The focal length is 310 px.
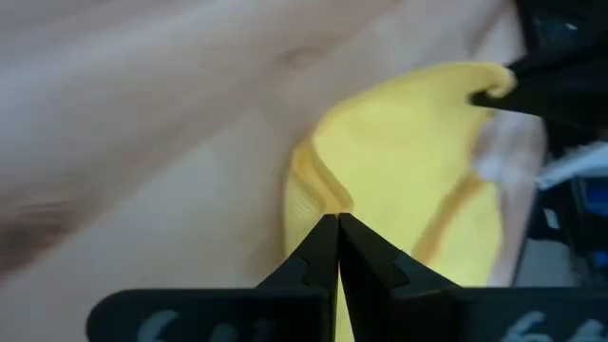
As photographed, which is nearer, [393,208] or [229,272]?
[229,272]

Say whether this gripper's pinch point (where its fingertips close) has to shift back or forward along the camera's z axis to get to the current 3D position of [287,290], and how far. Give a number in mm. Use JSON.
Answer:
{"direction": "back", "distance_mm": 74}

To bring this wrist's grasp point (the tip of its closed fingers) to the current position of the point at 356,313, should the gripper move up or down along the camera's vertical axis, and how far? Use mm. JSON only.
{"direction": "down", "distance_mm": 18}

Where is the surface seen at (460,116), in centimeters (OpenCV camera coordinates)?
(10.2, -3.9, 20.3)

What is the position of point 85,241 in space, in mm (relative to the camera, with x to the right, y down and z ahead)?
(-68, 21, 93)

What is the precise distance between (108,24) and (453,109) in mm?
187

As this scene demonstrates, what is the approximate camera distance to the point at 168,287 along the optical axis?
108 millimetres

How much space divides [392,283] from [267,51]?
0.120 meters

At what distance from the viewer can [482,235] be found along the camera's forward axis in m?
0.278

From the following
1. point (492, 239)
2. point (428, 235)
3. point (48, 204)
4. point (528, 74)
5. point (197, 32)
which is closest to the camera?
point (48, 204)

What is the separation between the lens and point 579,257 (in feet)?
2.009

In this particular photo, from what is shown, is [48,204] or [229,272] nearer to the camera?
[48,204]

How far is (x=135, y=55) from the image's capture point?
4.15 inches

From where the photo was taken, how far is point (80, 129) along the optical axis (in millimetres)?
94

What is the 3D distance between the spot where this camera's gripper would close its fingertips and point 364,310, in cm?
3.9

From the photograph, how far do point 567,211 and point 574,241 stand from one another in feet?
0.261

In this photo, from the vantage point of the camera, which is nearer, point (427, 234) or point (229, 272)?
point (229, 272)

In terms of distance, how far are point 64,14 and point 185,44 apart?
3.7 cm

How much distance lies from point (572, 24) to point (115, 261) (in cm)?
58.6

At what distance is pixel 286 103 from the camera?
148 mm

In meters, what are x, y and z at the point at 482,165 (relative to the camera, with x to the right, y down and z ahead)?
(0.176, -0.009, 0.307)

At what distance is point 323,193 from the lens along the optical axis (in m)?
0.145

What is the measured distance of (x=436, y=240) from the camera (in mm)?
225

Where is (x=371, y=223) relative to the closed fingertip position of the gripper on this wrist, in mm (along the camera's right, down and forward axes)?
(28, 10, 69)

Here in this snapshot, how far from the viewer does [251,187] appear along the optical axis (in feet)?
0.435

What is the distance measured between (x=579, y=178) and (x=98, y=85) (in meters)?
0.715

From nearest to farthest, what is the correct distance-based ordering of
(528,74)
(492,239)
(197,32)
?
(197,32), (528,74), (492,239)
